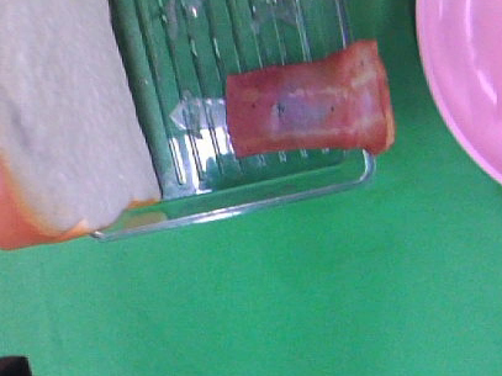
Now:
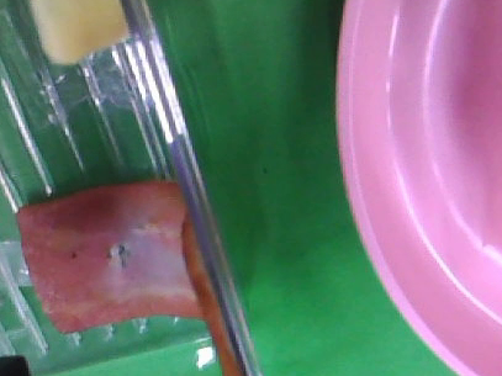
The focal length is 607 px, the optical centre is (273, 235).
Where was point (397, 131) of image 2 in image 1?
[444, 33]
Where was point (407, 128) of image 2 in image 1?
[449, 34]
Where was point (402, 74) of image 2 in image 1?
[447, 3]
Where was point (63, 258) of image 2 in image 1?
[246, 108]
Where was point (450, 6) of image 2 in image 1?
out of view
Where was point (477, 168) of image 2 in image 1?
[488, 64]
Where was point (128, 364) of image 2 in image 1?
[272, 188]
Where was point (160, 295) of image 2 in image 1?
[299, 137]
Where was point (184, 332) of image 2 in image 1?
[308, 167]
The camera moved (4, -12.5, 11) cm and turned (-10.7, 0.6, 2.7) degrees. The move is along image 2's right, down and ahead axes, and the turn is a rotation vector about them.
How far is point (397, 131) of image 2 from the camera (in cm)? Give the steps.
Same point in image 1: (444, 33)
Lens distortion: small
Corrected for the turn = (444, 33) rotated by (10.7, -0.6, -2.7) degrees = (438, -111)
Parallax in y = -111 - 131 = -242 px
Pixels from centre = -111 - 235 = -346 px
Depth = (focal length · move down - pixels from centre · move ahead) / parallax = (607 · (-12.5) - (-346) · 11) / (-242) = (-7587.5 - (-3806)) / (-242) = -3781.5 / (-242) = 15.6 cm
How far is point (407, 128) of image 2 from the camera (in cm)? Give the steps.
Same point in image 1: (449, 34)
Lens distortion: small
Corrected for the turn = (449, 34) rotated by (10.7, -0.6, -2.7) degrees = (444, -110)
Parallax in y = -110 - 128 = -238 px
Pixels from centre = -110 - 235 = -345 px
Depth = (focal length · move down - pixels from centre · move ahead) / parallax = (607 · (-12.5) - (-345) · 11) / (-238) = (-7587.5 - (-3795)) / (-238) = -3792.5 / (-238) = 15.9 cm
